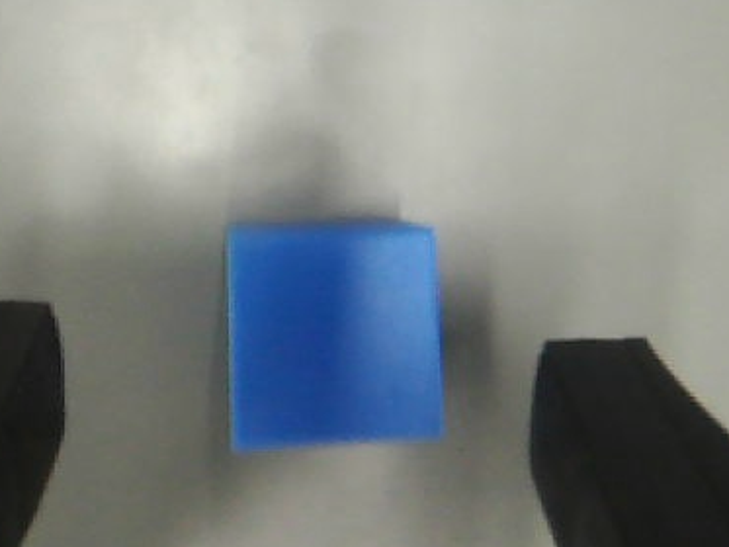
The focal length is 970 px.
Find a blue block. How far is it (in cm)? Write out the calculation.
Pixel: (335, 301)
Edges: (331, 224), (338, 442)
Apparent size = sqrt((338 - 331)**2 + (442 - 224)**2) = 218 px
Actual size ~ 3.5 cm
Distance = focal length * actual size / apparent size = 970 * 3.5 / 218 = 15.6 cm
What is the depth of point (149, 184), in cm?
18.8
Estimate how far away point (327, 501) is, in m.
0.192
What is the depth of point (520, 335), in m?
0.196
